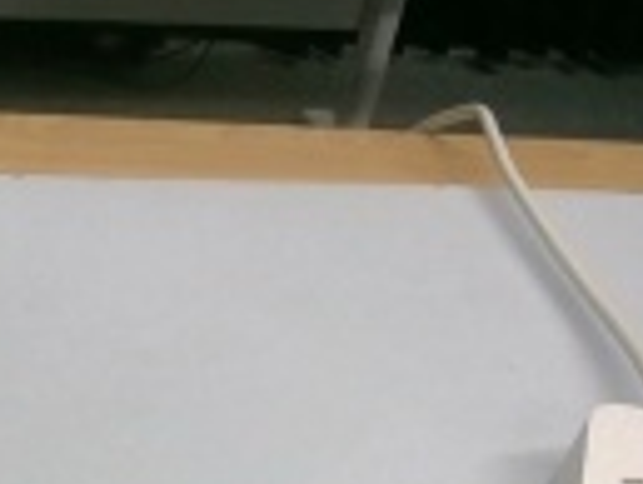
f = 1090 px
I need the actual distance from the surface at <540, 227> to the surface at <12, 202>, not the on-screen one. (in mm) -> 237
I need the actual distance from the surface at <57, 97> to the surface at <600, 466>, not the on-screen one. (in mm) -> 2029
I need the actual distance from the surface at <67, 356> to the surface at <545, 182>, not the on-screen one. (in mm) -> 340
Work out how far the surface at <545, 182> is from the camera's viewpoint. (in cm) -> 62.0
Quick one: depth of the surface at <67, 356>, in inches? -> 14.1
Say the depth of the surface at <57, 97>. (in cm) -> 222.2
